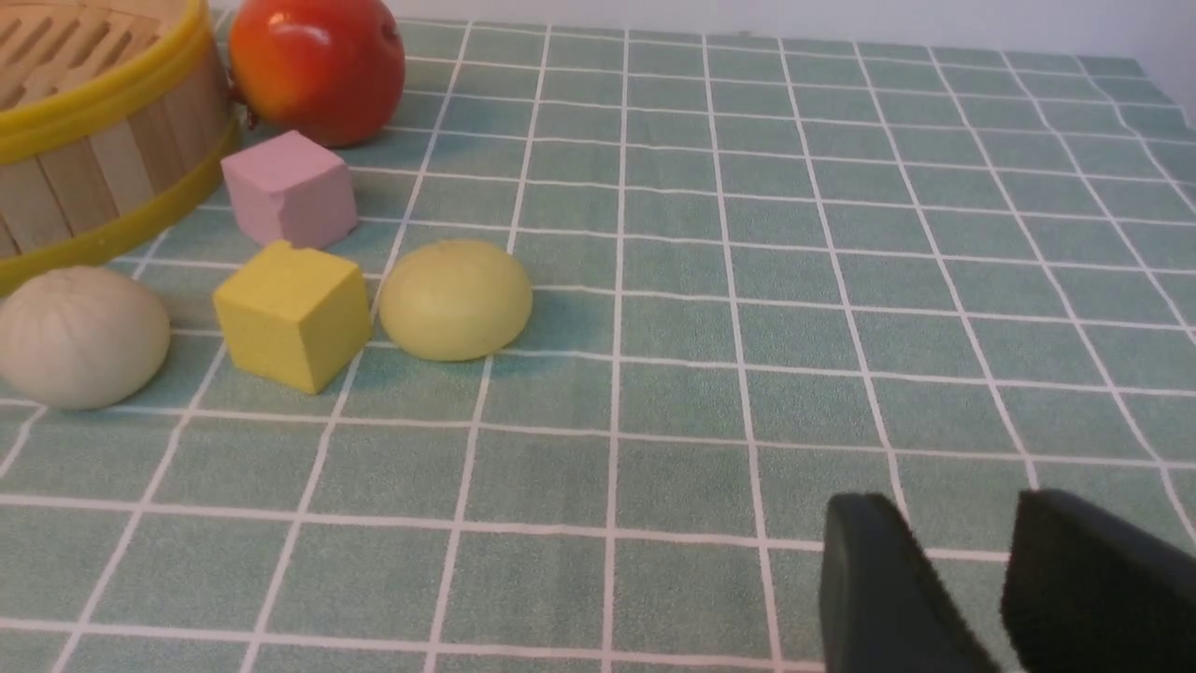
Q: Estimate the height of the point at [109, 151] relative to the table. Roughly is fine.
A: About 0.04 m
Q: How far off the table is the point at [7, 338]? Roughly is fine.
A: About 0.03 m
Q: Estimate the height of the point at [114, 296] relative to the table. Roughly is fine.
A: About 0.03 m
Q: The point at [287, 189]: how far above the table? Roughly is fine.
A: About 0.04 m
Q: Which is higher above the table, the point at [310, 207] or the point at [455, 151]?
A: The point at [310, 207]
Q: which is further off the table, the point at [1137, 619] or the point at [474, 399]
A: The point at [1137, 619]
